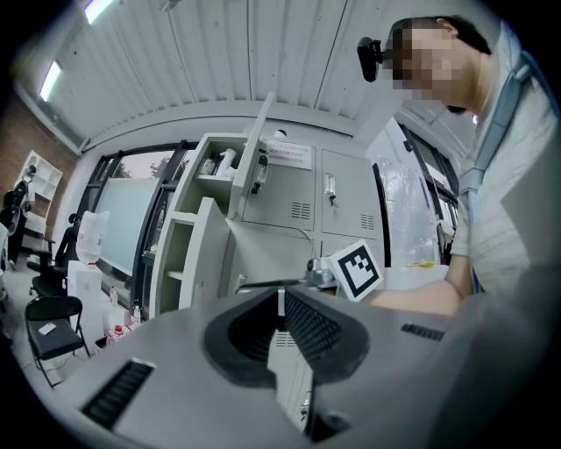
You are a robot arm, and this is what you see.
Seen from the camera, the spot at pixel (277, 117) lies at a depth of 1.212 metres.
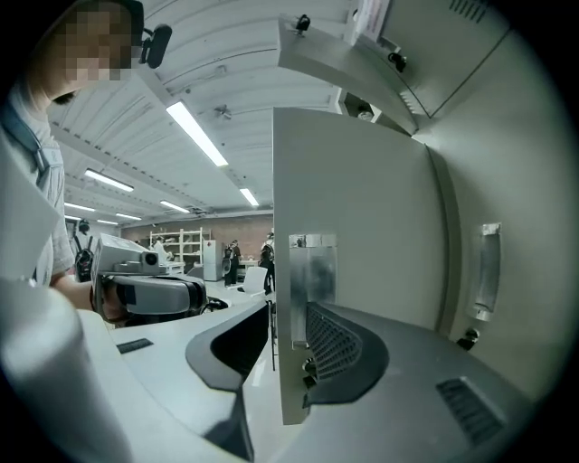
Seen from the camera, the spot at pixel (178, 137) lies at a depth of 1.521 metres.
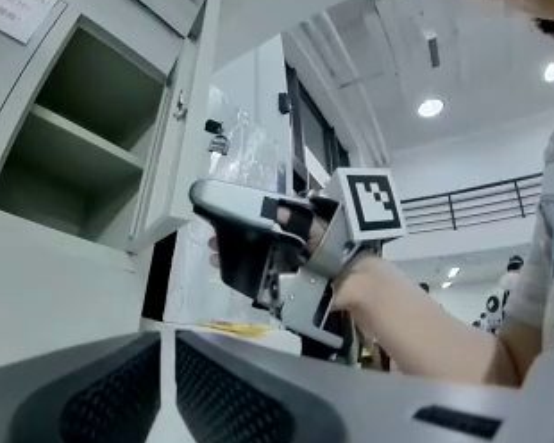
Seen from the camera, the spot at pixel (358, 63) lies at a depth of 4.499 metres.
